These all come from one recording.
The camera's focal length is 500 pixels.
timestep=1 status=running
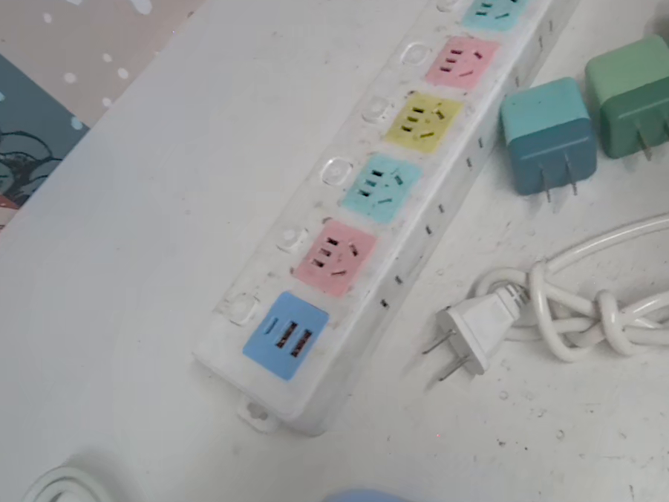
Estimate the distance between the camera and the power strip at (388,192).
10 inches
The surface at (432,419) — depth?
9 inches
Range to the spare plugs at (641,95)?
9 inches
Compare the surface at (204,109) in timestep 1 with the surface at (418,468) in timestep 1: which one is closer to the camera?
the surface at (418,468) in timestep 1
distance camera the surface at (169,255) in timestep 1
14 inches
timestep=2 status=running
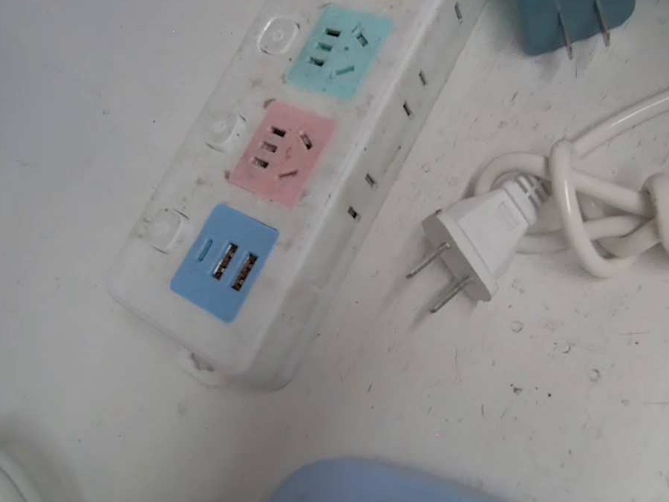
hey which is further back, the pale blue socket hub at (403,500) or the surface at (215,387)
the surface at (215,387)
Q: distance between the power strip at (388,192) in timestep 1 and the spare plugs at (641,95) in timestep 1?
5 inches
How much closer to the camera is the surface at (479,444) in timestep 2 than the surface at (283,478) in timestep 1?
3 inches
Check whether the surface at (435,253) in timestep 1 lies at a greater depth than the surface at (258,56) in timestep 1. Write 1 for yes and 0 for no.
0
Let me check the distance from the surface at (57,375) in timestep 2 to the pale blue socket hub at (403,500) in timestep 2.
7 inches
